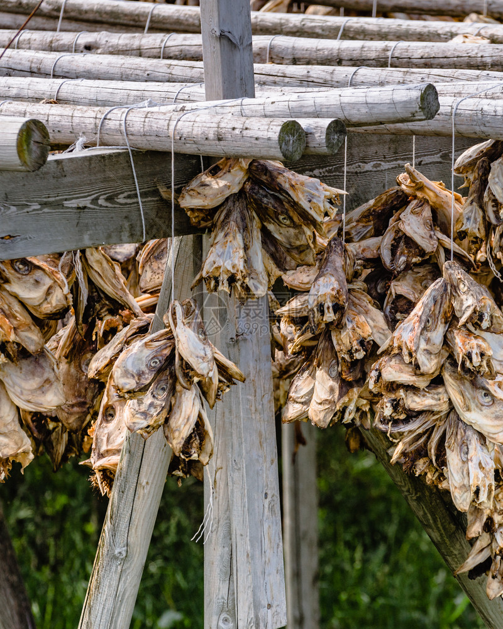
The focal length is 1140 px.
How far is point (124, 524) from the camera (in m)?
3.063
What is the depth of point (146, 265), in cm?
321.9
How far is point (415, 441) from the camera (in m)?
2.757
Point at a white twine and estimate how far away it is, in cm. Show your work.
Pixel: (207, 513)
Opposite edges: (203, 544), (207, 466)
Span in the image = √((207 − 203)² + (544 − 466)²) = 78 px
Actual span ≈ 20.6 cm
Depth = focal length × actual span / span in the image = 1140 × 20.6 / 78 = 301.1 cm
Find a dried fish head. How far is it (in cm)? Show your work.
Pixel: (234, 253)
Opposite edges: (237, 194), (238, 298)
Span in the image = √((238 − 237)² + (298 − 194)²) = 104 px
Actual span ≈ 24.4 cm
Depth = focal length × actual span / span in the image = 1140 × 24.4 / 104 = 267.5 cm
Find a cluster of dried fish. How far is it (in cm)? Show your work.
Pixel: (257, 222)
Opposite edges: (212, 238), (340, 192)
Span in the image = √((340 − 212)² + (238 − 192)²) = 136 px
Actual span ≈ 31.9 cm
Depth = focal length × actual span / span in the image = 1140 × 31.9 / 136 = 267.4 cm
